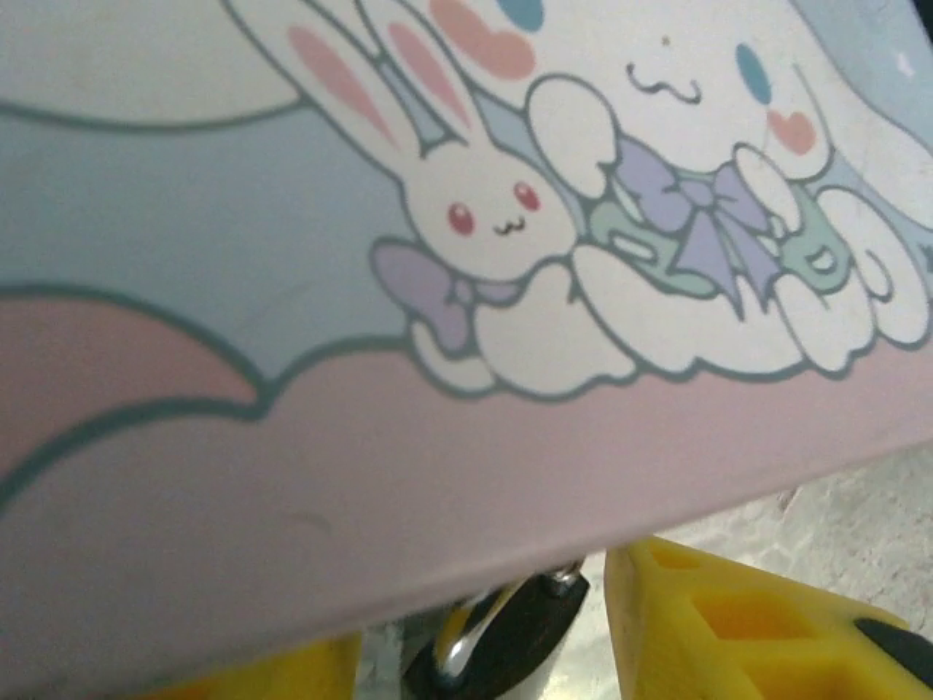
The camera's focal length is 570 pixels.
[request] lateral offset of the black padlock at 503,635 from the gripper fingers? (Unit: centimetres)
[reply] Right 0.4 centimetres
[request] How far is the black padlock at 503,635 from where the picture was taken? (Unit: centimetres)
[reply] About 9.7 centimetres
